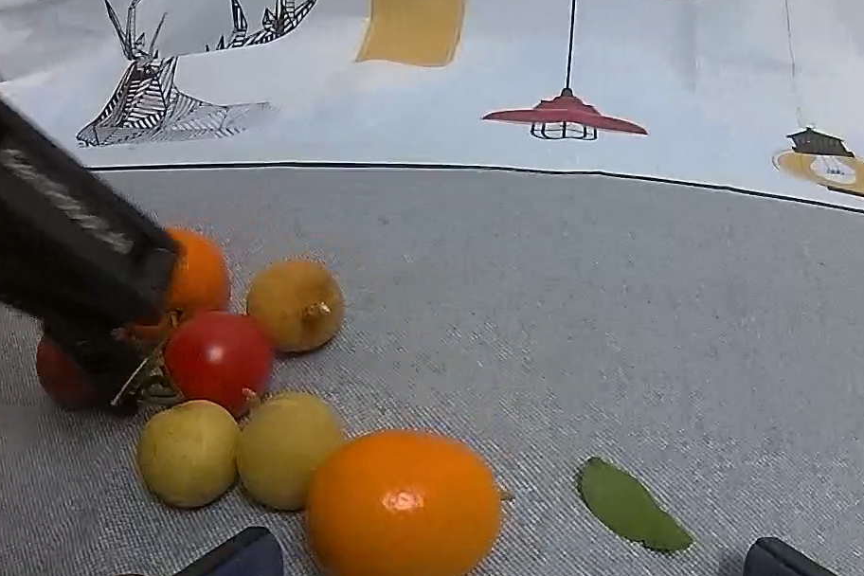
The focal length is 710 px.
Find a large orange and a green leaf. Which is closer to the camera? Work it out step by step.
Large orange: at (405, 513), depth ~ 13.3 cm
Green leaf: at (632, 505), depth ~ 16.4 cm
Compare the depths: 13.3 < 16.4
Answer: large orange
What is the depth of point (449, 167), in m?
0.301
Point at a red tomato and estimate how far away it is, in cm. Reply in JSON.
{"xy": [217, 361], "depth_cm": 17.3}
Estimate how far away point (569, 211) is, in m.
0.271
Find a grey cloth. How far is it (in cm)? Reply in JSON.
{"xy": [712, 356], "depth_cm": 20.7}
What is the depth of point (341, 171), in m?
0.296
